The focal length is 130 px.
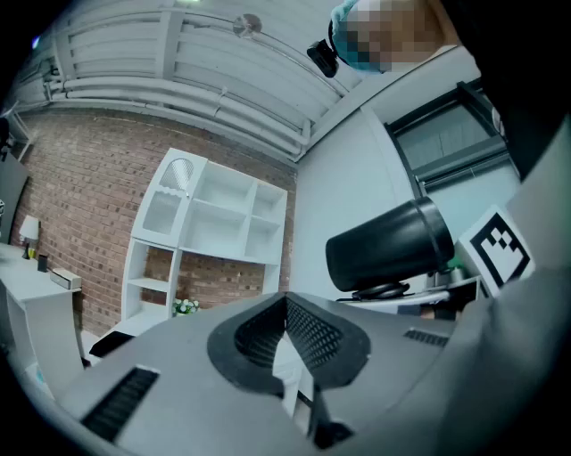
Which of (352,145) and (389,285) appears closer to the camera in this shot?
(389,285)

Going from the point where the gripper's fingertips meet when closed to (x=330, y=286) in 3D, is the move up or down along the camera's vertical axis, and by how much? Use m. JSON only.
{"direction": "down", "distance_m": 0.411}

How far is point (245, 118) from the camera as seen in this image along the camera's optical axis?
1.135 meters

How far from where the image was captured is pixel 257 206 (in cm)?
129.8

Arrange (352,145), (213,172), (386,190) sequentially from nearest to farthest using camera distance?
(386,190) < (213,172) < (352,145)

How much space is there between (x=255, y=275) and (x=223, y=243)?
42.3 cm

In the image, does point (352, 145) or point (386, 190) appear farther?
point (352, 145)

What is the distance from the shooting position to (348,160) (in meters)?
1.117

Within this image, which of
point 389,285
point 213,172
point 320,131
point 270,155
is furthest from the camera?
point 270,155

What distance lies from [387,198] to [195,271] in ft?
4.987

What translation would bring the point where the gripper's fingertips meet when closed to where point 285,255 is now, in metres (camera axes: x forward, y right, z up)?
(1.320, -0.010, -0.251)

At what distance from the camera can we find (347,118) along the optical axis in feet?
4.004

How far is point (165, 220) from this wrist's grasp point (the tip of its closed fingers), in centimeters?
90.1

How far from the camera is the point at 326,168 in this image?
53.36 inches

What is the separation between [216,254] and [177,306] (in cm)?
46.0

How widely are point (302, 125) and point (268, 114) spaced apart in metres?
0.472

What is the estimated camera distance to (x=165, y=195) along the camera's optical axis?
666mm

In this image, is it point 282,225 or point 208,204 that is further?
point 282,225

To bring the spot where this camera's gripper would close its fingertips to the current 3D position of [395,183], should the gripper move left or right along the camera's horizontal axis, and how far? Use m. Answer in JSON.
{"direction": "right", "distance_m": 0.734}

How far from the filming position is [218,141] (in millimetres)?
1273

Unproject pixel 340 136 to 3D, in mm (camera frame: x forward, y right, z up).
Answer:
(1265, 610, 1004)

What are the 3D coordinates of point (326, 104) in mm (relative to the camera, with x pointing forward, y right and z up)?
(1219, 479, 1443)

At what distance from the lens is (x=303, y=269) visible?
49.79 inches

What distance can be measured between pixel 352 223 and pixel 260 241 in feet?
2.661

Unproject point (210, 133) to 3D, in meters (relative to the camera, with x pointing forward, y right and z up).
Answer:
(1.231, -0.854, 1.073)

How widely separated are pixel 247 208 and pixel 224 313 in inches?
38.96

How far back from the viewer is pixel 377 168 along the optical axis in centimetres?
86.2
